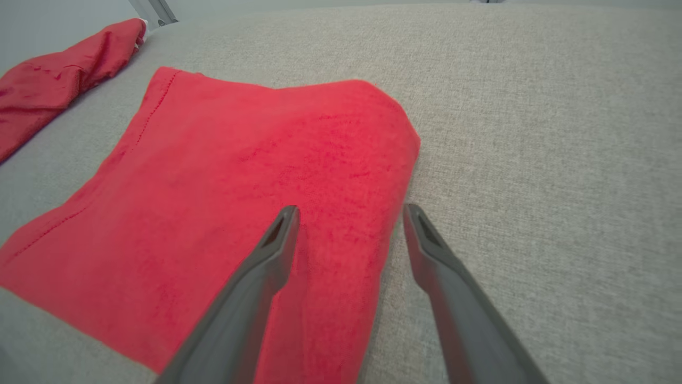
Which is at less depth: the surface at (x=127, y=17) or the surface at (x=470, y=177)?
I'd say the surface at (x=470, y=177).

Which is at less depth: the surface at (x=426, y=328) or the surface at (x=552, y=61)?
I'd say the surface at (x=426, y=328).

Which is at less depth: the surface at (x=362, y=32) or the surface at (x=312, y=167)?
I'd say the surface at (x=312, y=167).

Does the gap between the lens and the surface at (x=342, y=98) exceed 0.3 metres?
no

